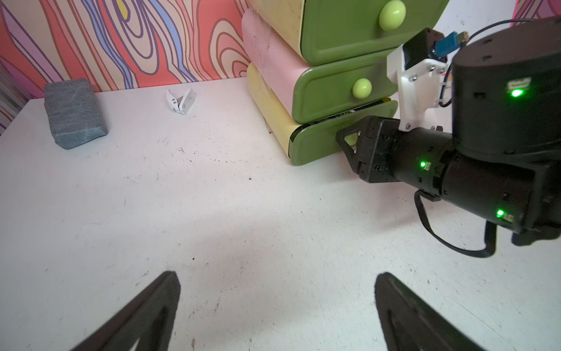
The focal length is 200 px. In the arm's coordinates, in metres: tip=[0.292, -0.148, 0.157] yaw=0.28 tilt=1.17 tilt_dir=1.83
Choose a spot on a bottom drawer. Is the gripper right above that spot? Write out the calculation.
Bottom drawer: pixel (308, 143)
Where the gripper would land: (276, 318)
Error right in the image ~ 0.046 m
Error up in the image ~ 0.199 m
Image right, in the arm's axes = (cos(yaw), sin(yaw)) = (cos(0.28), sin(0.28)) = (0.961, 0.276)
Image up, in the arm's axes = (-sin(yaw), cos(yaw)) = (-0.276, 0.961)
Move = error right * image right + error up * image up = 0.046 * (0.961, 0.276) + 0.199 * (-0.276, 0.961) = (-0.011, 0.204) m
Goal = tip + move = (0.292, -0.148) + (-0.011, 0.204) = (0.281, 0.056) m
Distance to move = sqrt((-0.011)**2 + 0.204**2) = 0.204 m
Lined up (within 0.02 m)? 0.204 >= 0.02, so no
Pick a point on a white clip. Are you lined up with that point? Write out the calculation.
White clip: pixel (180, 107)
Where the gripper would land: (276, 318)
Error right in the image ~ -0.190 m
Error up in the image ~ 0.312 m
Image right, in the arm's axes = (cos(yaw), sin(yaw)) = (cos(0.28), sin(0.28)) = (0.961, 0.276)
Image up, in the arm's axes = (-sin(yaw), cos(yaw)) = (-0.276, 0.961)
Move = error right * image right + error up * image up = -0.190 * (0.961, 0.276) + 0.312 * (-0.276, 0.961) = (-0.269, 0.247) m
Goal = tip + move = (0.292, -0.148) + (-0.269, 0.247) = (0.023, 0.099) m
Distance to move = sqrt((-0.269)**2 + 0.247**2) = 0.365 m
Lined up (within 0.02 m)? 0.365 >= 0.02, so no
